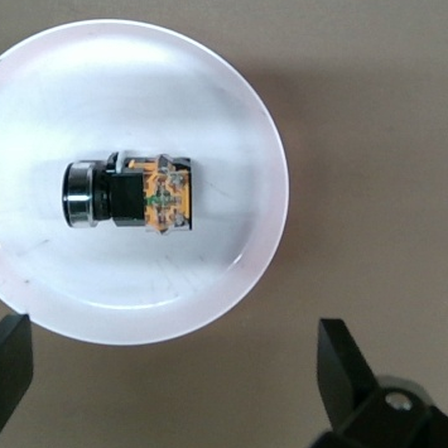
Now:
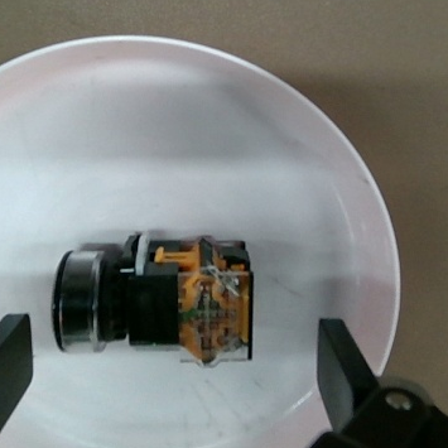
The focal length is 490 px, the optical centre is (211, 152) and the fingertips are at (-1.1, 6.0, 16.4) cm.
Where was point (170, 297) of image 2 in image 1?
[138, 188]
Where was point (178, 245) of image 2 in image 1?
[145, 159]
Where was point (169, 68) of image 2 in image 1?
[139, 41]
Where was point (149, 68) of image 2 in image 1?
[125, 41]
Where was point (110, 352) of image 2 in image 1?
[100, 227]
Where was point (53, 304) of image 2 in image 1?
[63, 197]
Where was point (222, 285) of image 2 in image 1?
[172, 180]
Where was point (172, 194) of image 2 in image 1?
[141, 127]
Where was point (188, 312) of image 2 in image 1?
[150, 198]
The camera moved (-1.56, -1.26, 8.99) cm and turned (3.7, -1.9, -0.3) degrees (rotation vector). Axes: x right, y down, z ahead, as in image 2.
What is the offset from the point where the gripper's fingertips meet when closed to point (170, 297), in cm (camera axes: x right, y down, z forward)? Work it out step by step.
Same point in image 1: (138, 188)
Lens distortion: small
With the camera's turn undone = (138, 188) rotated by (-3.7, 1.9, 0.3) degrees = (154, 219)
Disparity in y = 219 - 297 = -78 px
Pixels from centre = 219 - 152 = 67 px
Depth = (focal length · move down - pixels from centre · move ahead) / disparity = (490 · (-1.26) - 67 · 8.99) / (-78) = (-617.4 - 602.33) / (-78) = -1219.73 / (-78) = 15.6 cm
Right of the camera = (x - centre x) · depth / focal length = (170 - 211) · 15.6 / 490 = -1.3 cm
Down from the camera = (y - centre y) · depth / focal length = (297 - 152) · 15.6 / 490 = 4.6 cm
Offset = (right, down, depth) - fingertips = (-1.3, 4.6, 15.6) - (-1.1, 6.0, 16.4) = (-0.2, -1.4, -0.8) cm
Is that point where the fingertips would close? maybe
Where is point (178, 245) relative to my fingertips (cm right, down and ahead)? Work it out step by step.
Same point in image 1: (145, 159)
Lens distortion: small
With the camera's turn undone = (145, 159) rotated by (-3.7, 1.9, 0.3) degrees = (161, 190)
Disparity in y = 190 - 245 = -55 px
Pixels from centre = 190 - 152 = 38 px
Depth = (focal length · move down - pixels from centre · move ahead) / disparity = (490 · (-1.26) - 38 · 8.99) / (-55) = (-617.4 - 341.62) / (-55) = -959.02 / (-55) = 17.4 cm
Right of the camera = (x - centre x) · depth / focal length = (178 - 211) · 17.4 / 490 = -1.2 cm
Down from the camera = (y - centre y) · depth / focal length = (245 - 152) · 17.4 / 490 = 3.3 cm
Offset = (right, down, depth) - fingertips = (-1.2, 3.3, 17.4) - (-1.1, 6.0, 16.4) = (-0.1, -2.7, 1.0) cm
Is that point where the fingertips would close? no
